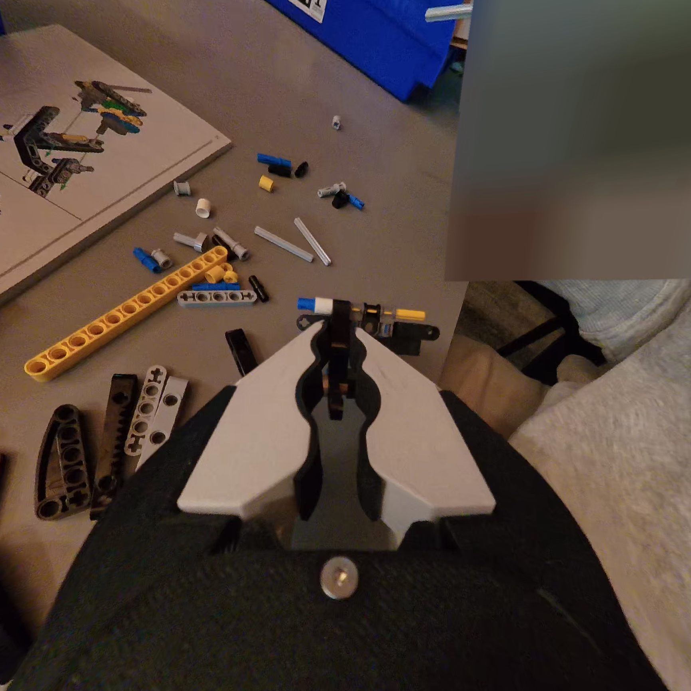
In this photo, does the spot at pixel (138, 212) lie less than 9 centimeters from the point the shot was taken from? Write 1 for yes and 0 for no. 0
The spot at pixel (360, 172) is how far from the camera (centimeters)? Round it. 28 centimeters, roughly.
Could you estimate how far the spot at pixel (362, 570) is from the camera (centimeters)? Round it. Approximately 5 centimeters.
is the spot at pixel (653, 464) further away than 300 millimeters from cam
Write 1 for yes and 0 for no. 0
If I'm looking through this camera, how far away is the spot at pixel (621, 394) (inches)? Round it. 9 inches, roughly.
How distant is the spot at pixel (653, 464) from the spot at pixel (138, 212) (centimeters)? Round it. Estimated: 32 centimeters.
